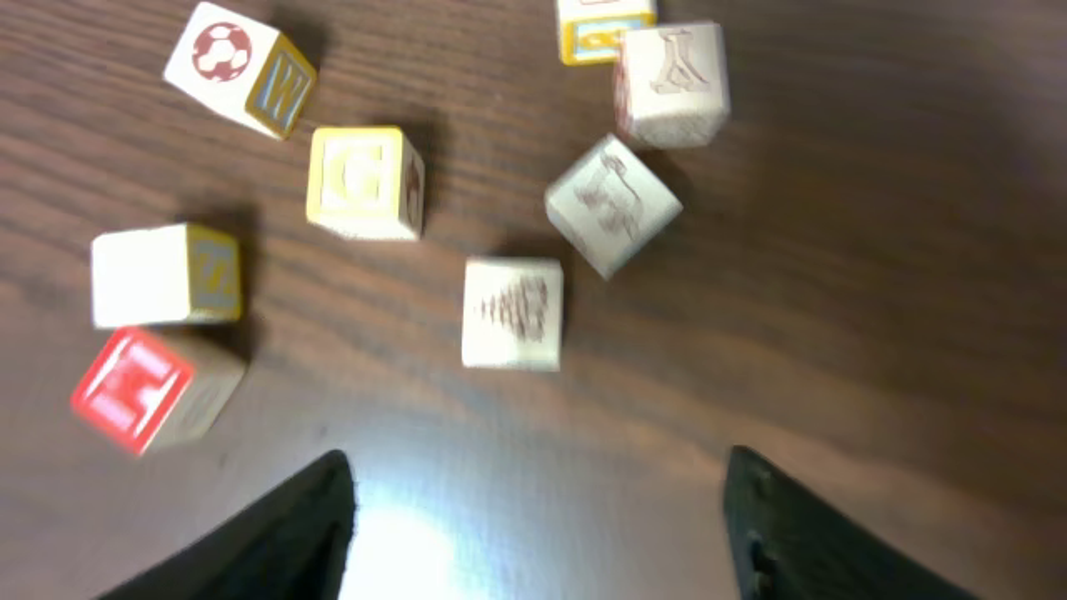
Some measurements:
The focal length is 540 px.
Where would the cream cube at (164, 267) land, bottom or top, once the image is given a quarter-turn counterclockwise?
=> bottom
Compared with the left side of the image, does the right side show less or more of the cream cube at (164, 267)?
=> less
